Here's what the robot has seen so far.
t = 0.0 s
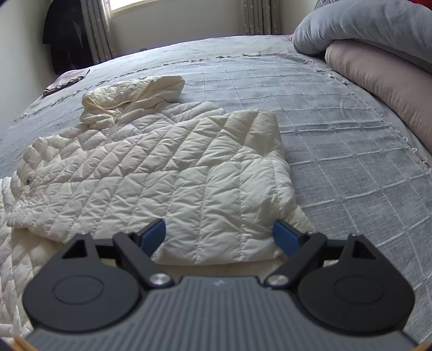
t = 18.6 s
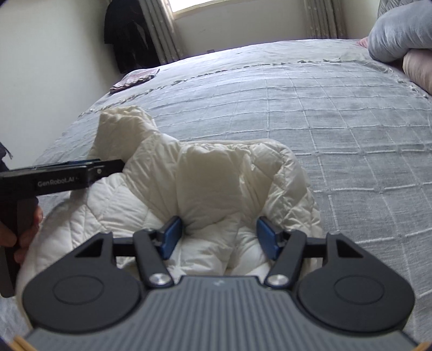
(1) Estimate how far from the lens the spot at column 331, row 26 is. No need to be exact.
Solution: 149cm
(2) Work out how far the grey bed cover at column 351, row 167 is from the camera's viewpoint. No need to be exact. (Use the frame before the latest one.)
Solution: 24cm
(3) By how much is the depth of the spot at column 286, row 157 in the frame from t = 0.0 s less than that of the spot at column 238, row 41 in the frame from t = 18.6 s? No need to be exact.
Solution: 169cm
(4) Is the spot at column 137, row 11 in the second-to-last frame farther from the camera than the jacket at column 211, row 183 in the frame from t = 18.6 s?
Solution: yes
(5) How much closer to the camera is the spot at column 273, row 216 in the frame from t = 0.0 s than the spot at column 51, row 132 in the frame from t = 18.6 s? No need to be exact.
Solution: 107cm
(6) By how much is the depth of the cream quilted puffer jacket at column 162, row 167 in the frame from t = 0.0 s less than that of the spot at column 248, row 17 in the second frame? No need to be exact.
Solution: 152cm
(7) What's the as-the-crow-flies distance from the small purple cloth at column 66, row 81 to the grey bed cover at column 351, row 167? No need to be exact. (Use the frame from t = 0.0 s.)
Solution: 142cm
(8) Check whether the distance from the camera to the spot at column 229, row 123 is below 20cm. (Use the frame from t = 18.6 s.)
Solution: no
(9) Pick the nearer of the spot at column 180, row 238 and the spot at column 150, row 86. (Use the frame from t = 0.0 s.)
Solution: the spot at column 180, row 238
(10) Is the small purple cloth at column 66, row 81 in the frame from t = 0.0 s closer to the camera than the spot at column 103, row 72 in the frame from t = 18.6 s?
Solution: yes
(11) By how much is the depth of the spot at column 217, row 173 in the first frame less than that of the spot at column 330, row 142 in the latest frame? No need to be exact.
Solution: 7cm
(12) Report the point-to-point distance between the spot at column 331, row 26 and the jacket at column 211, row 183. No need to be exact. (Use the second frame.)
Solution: 249cm
